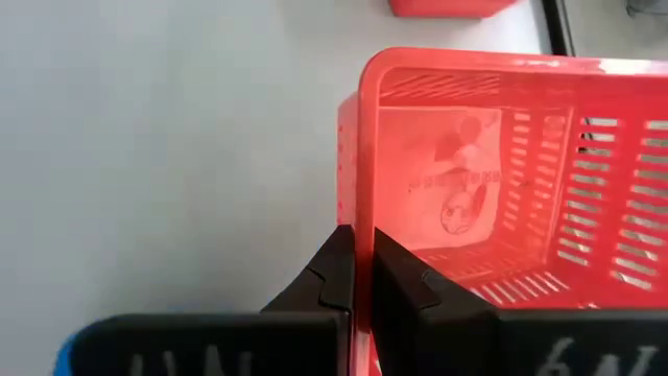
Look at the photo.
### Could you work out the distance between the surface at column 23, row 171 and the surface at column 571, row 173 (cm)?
30.5 centimetres.

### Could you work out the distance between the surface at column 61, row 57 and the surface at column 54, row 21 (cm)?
2.3 centimetres.

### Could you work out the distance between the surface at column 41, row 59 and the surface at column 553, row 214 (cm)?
31.2 centimetres.

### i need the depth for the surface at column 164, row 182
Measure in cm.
19.7 centimetres.

